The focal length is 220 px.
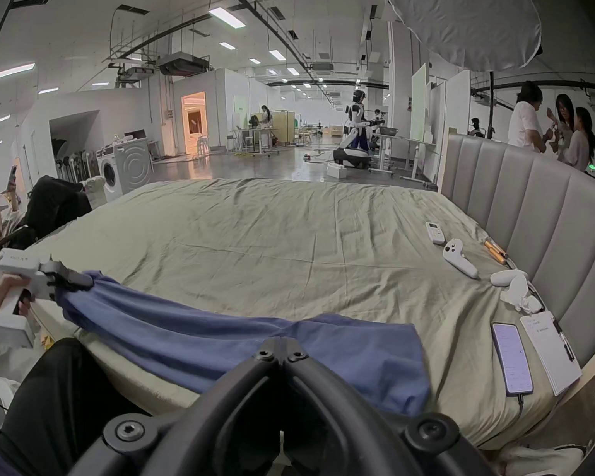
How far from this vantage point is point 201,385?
235 mm

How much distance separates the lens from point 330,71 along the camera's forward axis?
6.184 meters

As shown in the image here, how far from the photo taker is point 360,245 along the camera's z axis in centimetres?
57.2

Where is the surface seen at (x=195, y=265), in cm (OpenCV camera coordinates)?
(-23.9, 6.4, 47.4)

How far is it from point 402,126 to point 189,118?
691.2 cm

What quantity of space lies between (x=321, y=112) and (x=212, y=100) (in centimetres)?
367.2

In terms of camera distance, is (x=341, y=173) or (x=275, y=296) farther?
(x=341, y=173)

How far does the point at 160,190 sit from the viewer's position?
1089mm

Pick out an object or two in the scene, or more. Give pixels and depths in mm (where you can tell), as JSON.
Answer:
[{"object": "blue cotton short-sleeved shirt", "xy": [231, 347], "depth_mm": 273}, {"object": "grey padded headboard", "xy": [537, 210]}, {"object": "orange-lit doorway", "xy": [193, 116], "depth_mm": 6511}]

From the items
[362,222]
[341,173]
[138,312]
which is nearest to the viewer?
[138,312]

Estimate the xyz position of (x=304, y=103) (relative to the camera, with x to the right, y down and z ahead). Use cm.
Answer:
(29.6, -455.2, 659.2)

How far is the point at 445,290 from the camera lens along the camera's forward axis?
0.409 metres

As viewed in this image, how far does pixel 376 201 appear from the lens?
89.1 centimetres

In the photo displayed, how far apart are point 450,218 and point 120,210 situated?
4.880 feet

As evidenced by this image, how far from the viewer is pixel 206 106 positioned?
6207 mm

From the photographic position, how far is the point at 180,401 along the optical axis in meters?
0.211

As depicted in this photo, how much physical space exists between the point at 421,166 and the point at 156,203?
15.029 feet

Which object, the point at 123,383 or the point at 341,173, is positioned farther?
the point at 341,173
